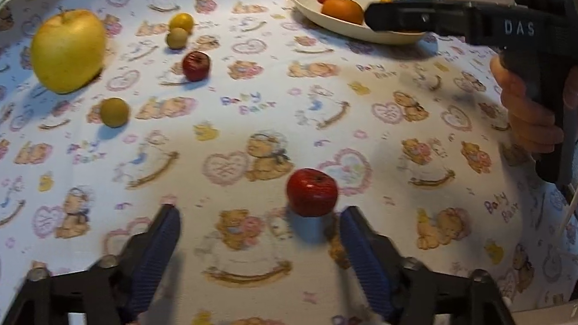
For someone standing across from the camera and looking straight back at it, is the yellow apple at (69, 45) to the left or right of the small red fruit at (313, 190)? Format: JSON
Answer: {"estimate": "right"}
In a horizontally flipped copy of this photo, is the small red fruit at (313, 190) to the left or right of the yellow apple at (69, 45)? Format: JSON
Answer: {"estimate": "left"}
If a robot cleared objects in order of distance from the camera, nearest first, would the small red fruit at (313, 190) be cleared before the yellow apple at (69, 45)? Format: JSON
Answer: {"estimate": "yes"}
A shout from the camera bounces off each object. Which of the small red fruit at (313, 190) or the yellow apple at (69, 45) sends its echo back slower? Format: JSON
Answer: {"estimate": "the yellow apple"}
